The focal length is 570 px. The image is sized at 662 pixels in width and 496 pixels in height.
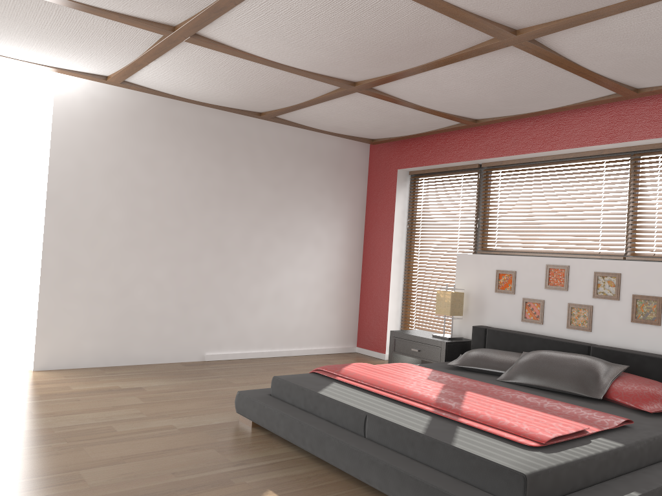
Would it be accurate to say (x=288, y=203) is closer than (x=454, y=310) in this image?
No

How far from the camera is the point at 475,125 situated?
17.0ft

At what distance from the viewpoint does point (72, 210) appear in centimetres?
479

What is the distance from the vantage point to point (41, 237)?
4.73 m

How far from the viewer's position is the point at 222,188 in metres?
5.61

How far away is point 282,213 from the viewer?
6034 mm

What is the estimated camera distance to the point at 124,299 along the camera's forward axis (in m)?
5.07

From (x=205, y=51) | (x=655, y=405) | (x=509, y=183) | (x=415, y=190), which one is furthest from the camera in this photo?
(x=415, y=190)

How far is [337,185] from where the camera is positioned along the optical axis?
6.46 metres

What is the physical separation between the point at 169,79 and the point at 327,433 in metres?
2.90

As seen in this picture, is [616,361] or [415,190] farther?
[415,190]

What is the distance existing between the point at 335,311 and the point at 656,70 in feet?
13.1

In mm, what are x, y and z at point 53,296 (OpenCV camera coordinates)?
(-2287, 397, 4722)

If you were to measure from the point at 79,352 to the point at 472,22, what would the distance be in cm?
399

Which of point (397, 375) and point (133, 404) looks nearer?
point (397, 375)

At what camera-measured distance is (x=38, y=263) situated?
4.74 meters

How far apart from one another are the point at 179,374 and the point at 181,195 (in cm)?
165

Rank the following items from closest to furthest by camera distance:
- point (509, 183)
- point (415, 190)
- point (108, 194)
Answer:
1. point (108, 194)
2. point (509, 183)
3. point (415, 190)

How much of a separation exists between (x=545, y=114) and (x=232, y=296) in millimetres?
3351

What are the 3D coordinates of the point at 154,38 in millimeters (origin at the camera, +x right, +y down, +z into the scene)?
(-1109, -1321, 3609)

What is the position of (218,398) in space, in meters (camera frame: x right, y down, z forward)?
(-0.82, 1.10, 4.18)

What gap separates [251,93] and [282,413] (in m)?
2.51

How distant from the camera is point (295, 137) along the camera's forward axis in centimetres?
610
